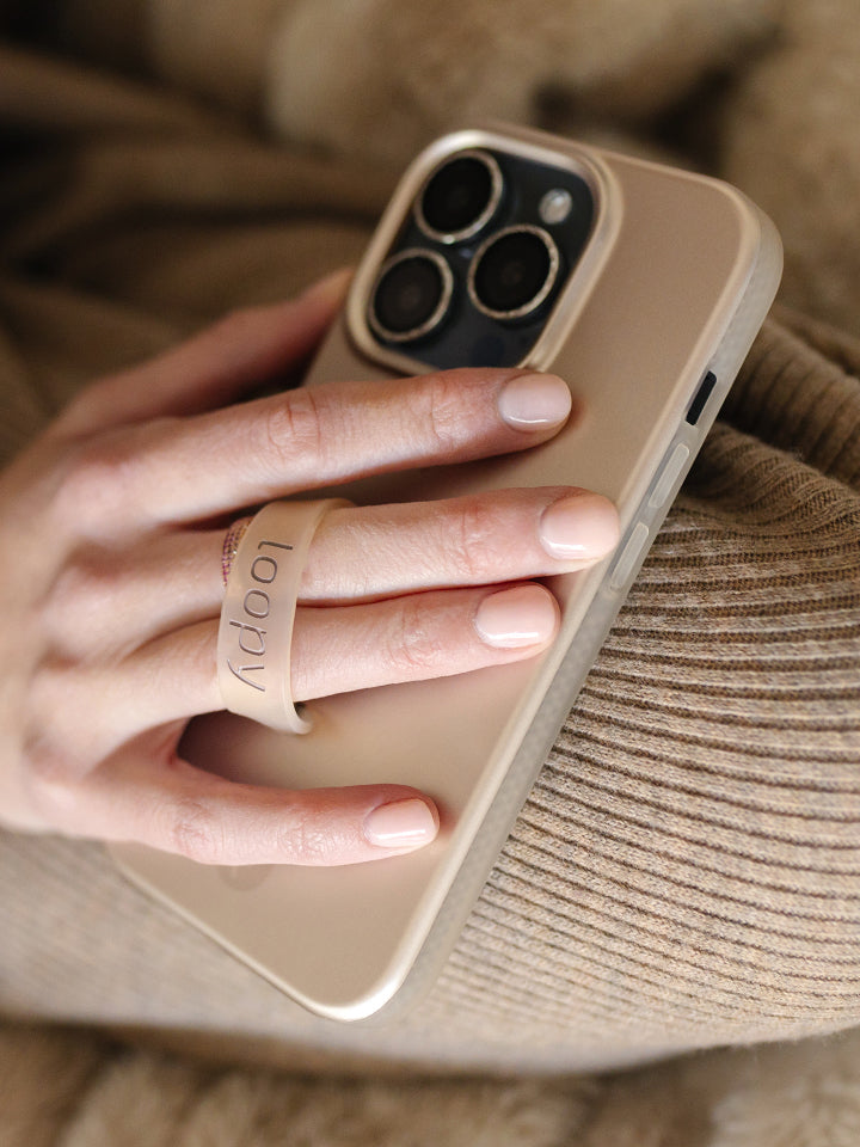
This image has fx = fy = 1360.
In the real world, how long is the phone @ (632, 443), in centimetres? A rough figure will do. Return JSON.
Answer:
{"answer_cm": 13}
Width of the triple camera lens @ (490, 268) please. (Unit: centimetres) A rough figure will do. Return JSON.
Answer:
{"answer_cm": 3}
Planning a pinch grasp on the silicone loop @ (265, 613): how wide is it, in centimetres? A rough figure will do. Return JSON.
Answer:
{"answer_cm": 1}
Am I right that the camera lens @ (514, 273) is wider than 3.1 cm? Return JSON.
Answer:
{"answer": false}
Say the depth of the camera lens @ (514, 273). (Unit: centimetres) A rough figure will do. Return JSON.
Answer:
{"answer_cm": 22}
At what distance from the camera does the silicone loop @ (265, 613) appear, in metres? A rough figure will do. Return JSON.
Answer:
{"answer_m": 0.20}
